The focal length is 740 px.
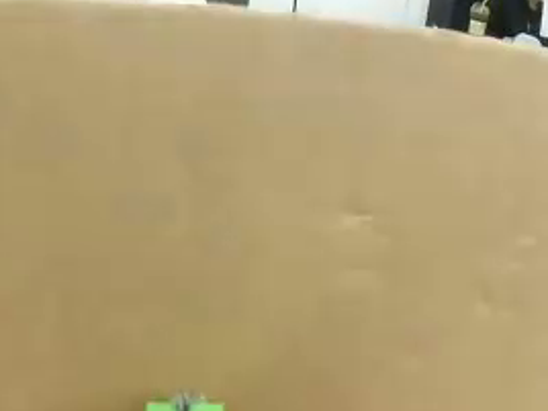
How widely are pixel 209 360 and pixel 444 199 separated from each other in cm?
5.9

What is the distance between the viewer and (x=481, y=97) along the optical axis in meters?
0.135

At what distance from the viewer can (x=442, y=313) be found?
0.154m

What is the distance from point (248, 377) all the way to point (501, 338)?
2.29 inches

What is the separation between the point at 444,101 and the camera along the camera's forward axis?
133mm

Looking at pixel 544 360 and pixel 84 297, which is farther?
pixel 544 360

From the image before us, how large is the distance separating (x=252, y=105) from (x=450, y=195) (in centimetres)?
4.6

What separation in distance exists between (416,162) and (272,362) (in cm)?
5.2

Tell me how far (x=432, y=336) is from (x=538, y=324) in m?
0.027

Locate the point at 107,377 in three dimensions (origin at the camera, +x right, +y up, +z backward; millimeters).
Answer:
(-35, -37, -150)

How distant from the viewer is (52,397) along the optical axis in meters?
0.150

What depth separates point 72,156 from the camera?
0.125m

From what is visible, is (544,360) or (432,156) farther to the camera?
(544,360)

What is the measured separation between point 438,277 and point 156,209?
61mm

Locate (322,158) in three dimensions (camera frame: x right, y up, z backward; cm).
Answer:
(0.9, 0.9, -13.5)

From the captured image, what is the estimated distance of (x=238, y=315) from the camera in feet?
0.485

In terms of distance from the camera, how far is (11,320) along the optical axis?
142 mm

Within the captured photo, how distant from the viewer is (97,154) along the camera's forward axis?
0.125 m

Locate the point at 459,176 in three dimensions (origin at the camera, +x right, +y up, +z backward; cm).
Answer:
(3.7, 0.6, -14.2)

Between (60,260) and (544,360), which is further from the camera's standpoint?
(544,360)

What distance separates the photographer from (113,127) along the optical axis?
123 mm
